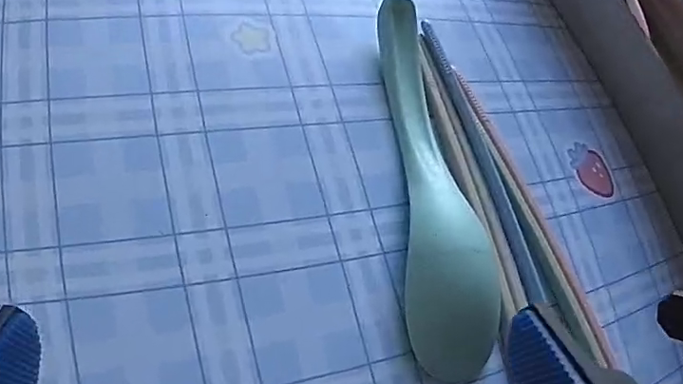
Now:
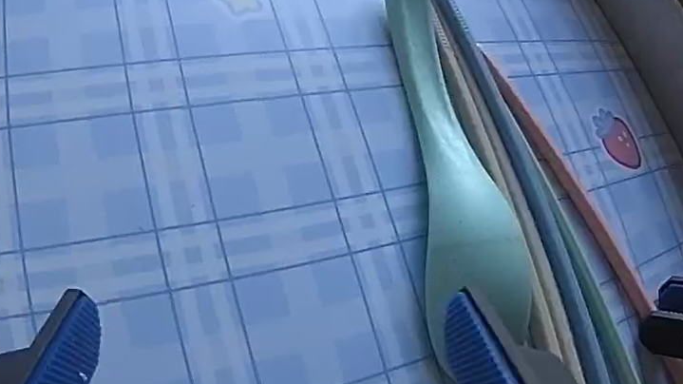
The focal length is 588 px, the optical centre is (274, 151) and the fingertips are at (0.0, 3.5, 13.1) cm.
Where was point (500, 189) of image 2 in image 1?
[475, 209]
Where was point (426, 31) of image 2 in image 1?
[414, 72]
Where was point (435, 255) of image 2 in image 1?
[414, 263]
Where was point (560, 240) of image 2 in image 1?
[530, 255]
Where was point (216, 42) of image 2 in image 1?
[229, 77]
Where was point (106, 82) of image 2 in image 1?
[135, 108]
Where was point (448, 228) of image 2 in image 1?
[426, 240]
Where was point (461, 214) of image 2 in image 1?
[438, 228]
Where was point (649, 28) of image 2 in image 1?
[625, 68]
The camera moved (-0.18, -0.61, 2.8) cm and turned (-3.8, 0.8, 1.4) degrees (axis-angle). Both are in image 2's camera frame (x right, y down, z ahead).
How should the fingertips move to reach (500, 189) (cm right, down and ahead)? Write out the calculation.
Same point in image 1: (475, 209)
Lens distortion: small
With the camera's turn undone = (475, 209) rotated by (3.8, -0.8, -1.4) degrees = (466, 165)
Parallax in x = 466 - 500 = -34 px
Pixels from centre = 466 - 274 = 192 px
Depth = (focal length * move right - pixels from centre * move ahead) / parallax = (588 * (-0.18) - 192 * 2.8) / (-34) = (-105.84 - 537.6) / (-34) = -643.44 / (-34) = 18.9 cm
Right of the camera: about 7.7 cm
Down from the camera: about 1.3 cm
Offset = (right, down, depth) - fingertips = (7.7, 1.3, 18.9) - (0.0, 3.5, 13.1) = (7.7, -2.2, 5.8) cm
Would closing now pinch that exact spot? no
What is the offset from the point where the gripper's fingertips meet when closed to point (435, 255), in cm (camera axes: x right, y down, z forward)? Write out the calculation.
Same point in image 1: (414, 263)
Lens distortion: small
With the camera's turn undone = (414, 263) rotated by (3.8, -0.8, -1.4) degrees = (406, 219)
Parallax in y = 219 - 255 = -36 px
Pixels from centre = 219 - 151 = 68 px
Depth = (focal length * move down - pixels from centre * move ahead) / parallax = (588 * (-0.61) - 68 * 2.8) / (-36) = (-358.68 - 190.4) / (-36) = -549.08 / (-36) = 15.3 cm
Right of the camera: about 4.3 cm
Down from the camera: about 2.8 cm
Offset = (right, down, depth) - fingertips = (4.3, 2.8, 15.3) - (0.0, 3.5, 13.1) = (4.3, -0.7, 2.2) cm
Would closing now pinch that exact spot? no
